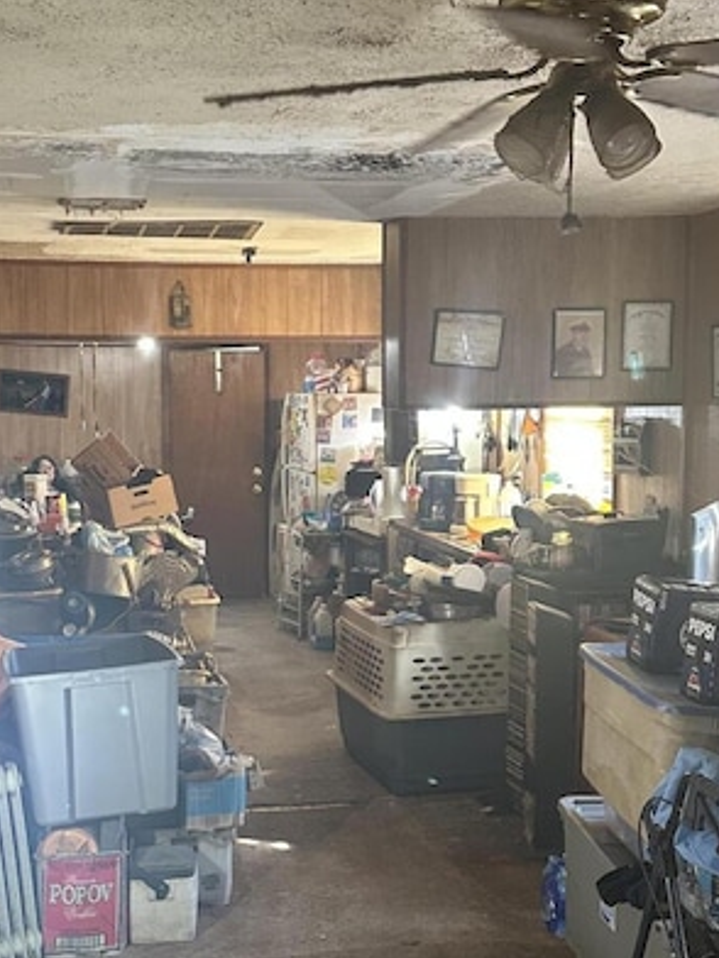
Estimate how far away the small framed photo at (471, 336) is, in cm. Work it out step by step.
Opposite edges: (432, 340), (502, 340)
True size: about 28.6 cm
Size in the image = 502 - 432 = 70 px
Focal length: about 1270 px
Depth = focal length * true size / size in the image = 1270 * 28.6 / 70 = 518.9 cm
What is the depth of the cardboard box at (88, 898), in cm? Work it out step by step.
Opposite edges: (82, 853), (82, 956)
True size: about 32.7 cm
Size in the image = 956 - 853 = 103 px
Depth = focal length * true size / size in the image = 1270 * 32.7 / 103 = 403.2 cm
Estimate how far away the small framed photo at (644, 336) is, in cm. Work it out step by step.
Opposite edges: (644, 302), (642, 378)
True size: about 31.5 cm
Size in the image = sqrt((644 - 642)^2 + (378 - 302)^2) = 76 px
Depth = focal length * true size / size in the image = 1270 * 31.5 / 76 = 526.4 cm
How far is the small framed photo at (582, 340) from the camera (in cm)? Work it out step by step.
Opposite edges: (577, 308), (577, 381)
True size: about 30.1 cm
Size in the image = 381 - 308 = 73 px
Depth = focal length * true size / size in the image = 1270 * 30.1 / 73 = 523.7 cm
